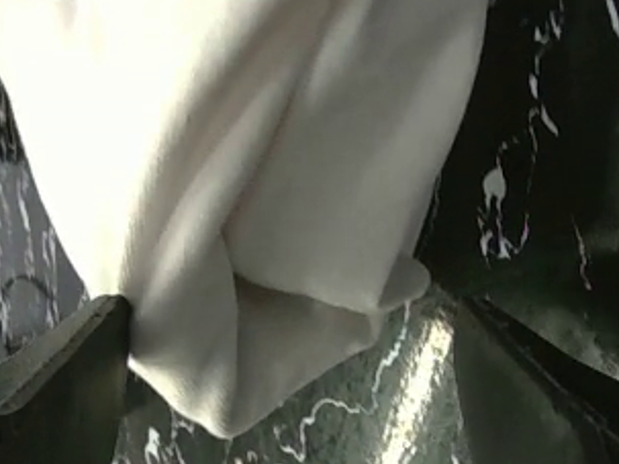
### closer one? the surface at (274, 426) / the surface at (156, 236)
surface at (156, 236)

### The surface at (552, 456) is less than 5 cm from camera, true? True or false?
false

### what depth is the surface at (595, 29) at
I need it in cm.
13.5

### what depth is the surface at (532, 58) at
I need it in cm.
14.7

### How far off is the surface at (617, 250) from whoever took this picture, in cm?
13.9

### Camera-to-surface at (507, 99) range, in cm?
15.4

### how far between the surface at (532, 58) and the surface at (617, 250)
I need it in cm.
3.8

